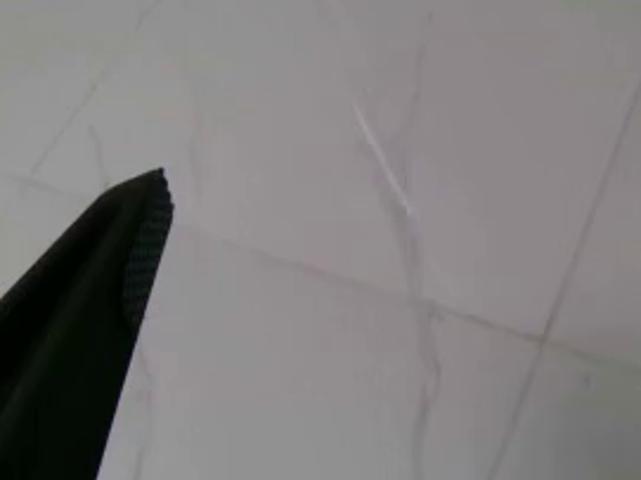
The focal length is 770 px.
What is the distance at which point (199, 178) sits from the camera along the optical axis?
3.447 feet

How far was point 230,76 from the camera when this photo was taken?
44.32 inches

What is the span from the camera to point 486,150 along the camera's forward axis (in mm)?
903

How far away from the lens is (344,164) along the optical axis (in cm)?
97.0

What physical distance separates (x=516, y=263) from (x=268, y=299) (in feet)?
0.96

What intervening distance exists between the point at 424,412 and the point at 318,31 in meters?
0.58

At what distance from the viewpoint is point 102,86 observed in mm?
1222

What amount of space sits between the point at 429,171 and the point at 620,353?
315 mm

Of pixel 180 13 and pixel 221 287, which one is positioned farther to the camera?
pixel 180 13

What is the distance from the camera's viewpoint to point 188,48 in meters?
1.19

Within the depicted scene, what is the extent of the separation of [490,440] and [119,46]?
0.87 m

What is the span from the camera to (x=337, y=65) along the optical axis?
106.1 cm

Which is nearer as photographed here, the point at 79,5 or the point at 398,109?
the point at 398,109

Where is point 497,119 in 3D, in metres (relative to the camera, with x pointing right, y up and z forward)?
(0.217, 0.147, 0.918)

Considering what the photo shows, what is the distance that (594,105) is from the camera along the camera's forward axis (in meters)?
0.88

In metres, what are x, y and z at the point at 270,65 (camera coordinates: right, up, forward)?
(-0.068, 0.252, 1.109)

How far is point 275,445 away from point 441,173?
1.182 ft

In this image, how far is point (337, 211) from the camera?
940 millimetres

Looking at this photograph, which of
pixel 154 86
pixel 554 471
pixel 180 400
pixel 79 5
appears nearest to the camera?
pixel 554 471

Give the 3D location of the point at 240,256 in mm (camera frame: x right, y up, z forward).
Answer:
(-95, -19, 964)

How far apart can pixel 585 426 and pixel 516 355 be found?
0.320ft

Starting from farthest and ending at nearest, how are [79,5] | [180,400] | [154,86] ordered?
1. [79,5]
2. [154,86]
3. [180,400]

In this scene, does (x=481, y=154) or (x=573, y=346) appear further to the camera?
(x=481, y=154)
